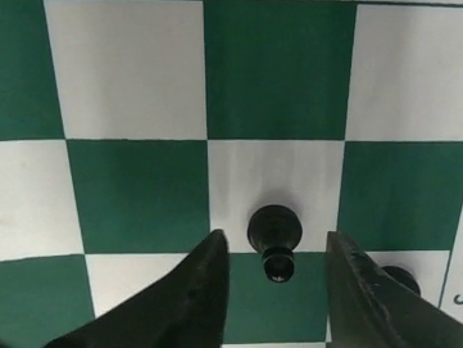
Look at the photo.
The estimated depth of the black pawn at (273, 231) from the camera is 0.16 m.
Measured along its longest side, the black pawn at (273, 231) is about 0.02 m.
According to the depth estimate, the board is 0.14 m from the camera.
